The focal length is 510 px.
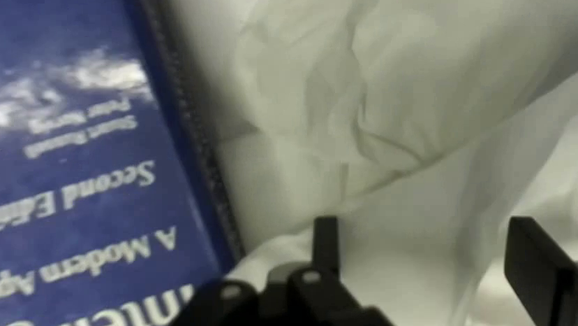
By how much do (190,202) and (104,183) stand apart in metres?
0.028

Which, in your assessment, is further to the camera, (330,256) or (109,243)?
(109,243)

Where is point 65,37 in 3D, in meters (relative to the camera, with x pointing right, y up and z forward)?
(-0.069, 0.038, 0.167)

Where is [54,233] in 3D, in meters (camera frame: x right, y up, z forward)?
(-0.076, -0.023, 0.172)

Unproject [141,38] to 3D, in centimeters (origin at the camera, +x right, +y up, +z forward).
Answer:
(-4.7, 3.9, 16.9)

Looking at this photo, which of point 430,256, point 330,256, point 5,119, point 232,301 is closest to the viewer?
point 232,301

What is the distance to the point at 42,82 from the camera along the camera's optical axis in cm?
16.7

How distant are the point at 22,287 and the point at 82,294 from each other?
0.019 meters

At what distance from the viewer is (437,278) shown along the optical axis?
205 mm

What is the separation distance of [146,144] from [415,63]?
11.6 cm

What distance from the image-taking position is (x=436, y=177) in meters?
0.210

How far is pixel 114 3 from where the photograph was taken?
168 millimetres

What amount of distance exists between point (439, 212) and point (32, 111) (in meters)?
0.151

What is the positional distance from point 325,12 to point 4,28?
4.50 inches

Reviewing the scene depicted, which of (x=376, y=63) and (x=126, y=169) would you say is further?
(x=376, y=63)

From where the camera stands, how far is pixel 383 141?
8.77 inches

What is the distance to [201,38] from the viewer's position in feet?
0.718

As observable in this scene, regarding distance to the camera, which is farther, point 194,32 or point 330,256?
point 194,32

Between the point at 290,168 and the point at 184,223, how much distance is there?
65 millimetres

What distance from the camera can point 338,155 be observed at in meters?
0.223

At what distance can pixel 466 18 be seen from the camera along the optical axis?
0.709 ft

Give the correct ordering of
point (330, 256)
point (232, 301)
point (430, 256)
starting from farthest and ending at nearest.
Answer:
point (430, 256)
point (330, 256)
point (232, 301)

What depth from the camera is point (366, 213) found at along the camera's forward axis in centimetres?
21.1
